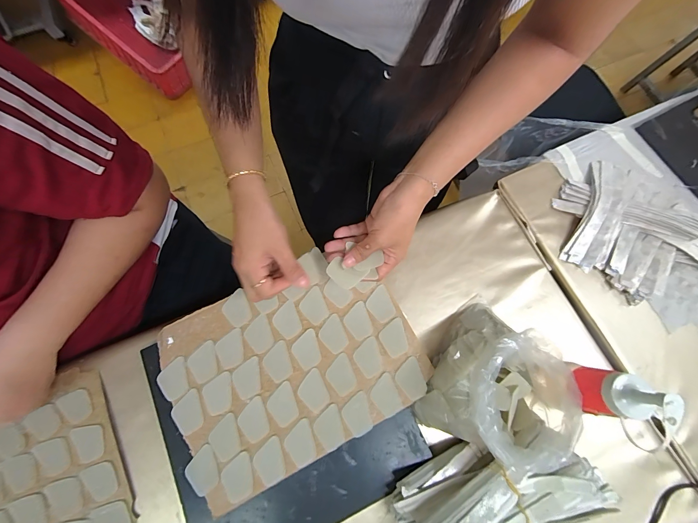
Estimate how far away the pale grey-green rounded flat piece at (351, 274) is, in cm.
37.9
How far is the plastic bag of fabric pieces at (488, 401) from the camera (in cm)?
37.0
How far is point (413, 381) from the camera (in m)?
0.410
